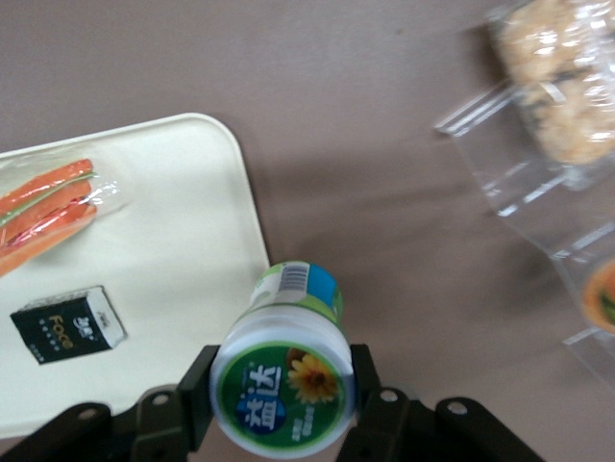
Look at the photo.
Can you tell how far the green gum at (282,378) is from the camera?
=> 134 millimetres.
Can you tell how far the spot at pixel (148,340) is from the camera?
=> 346 millimetres.
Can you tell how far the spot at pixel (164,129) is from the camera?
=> 284 millimetres.
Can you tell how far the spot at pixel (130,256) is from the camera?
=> 320 millimetres.
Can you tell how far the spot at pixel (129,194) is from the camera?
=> 302 millimetres.
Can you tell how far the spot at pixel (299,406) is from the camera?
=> 136 millimetres.
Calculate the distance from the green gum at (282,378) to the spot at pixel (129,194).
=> 233 millimetres.
